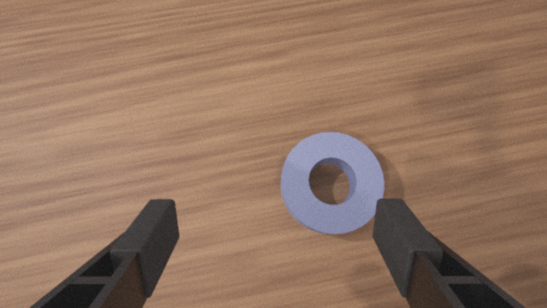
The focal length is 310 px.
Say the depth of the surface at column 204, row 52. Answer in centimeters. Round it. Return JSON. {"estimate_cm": 25}
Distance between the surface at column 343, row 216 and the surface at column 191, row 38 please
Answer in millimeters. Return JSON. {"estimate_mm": 186}
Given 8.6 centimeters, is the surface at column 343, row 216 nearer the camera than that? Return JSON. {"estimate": false}
